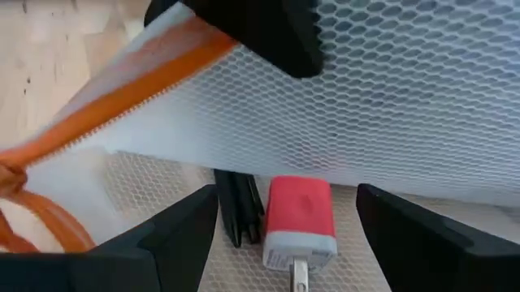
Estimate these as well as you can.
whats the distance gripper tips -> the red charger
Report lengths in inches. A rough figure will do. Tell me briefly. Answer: Around 1 in to the red charger.
